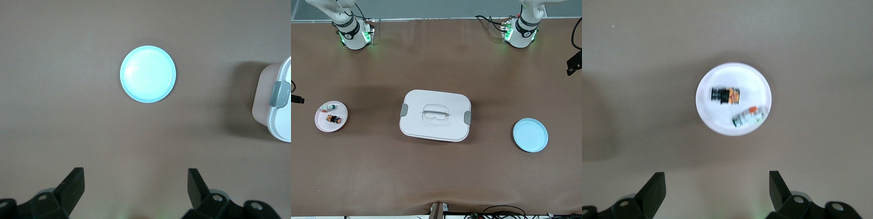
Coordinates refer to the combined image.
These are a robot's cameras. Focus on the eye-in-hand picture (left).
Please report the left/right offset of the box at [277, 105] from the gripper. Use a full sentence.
With respect to the gripper tips, the lateral displacement of the box at [277, 105] is 34.1 centimeters to the right.
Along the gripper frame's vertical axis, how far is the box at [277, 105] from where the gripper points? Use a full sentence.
In the end effector frame, the vertical misalignment between the approach axis and the box at [277, 105] is 5.3 centimeters up.
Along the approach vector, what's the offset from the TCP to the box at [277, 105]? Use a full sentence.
In the gripper's forward direction, the gap from the tips to the box at [277, 105] measures 28.6 centimeters.
